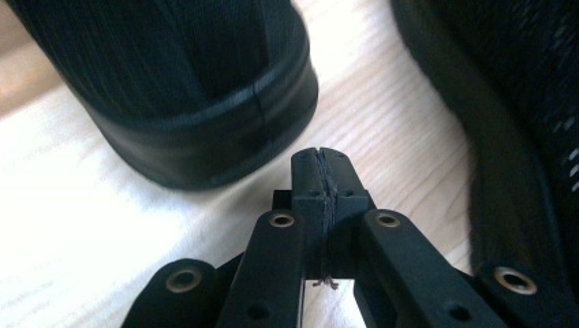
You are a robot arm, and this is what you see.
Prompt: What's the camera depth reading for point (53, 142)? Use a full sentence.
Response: Point (53, 142) lies at roughly 135 mm from the camera.

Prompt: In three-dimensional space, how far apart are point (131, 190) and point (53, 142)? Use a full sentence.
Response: The direct distance between point (131, 190) and point (53, 142) works out to 45 mm.

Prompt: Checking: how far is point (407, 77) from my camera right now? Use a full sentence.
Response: From the viewpoint of this photo, point (407, 77) is 151 mm away.

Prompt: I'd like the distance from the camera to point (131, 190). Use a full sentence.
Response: Point (131, 190) appears at a camera distance of 128 mm.

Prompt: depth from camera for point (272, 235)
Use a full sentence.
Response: The z-distance from the camera to point (272, 235) is 67 mm.

